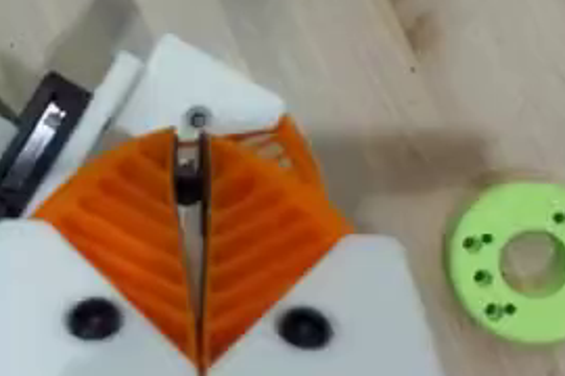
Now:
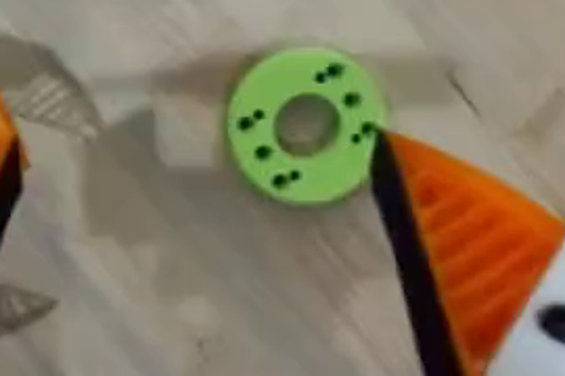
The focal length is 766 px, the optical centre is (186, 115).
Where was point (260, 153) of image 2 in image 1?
[478, 277]
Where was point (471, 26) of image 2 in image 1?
out of view
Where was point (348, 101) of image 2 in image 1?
out of view
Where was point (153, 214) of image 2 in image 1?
hidden
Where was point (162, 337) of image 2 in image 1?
out of view
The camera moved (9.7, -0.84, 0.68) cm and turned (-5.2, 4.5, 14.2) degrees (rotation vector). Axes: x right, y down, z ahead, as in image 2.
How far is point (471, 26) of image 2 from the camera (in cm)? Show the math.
In image 1: out of view, so can't triangulate
Depth by eye ≈ 44.2 cm
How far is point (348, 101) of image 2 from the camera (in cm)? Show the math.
In image 1: out of view, so can't triangulate
Depth by eye ≈ 43.4 cm
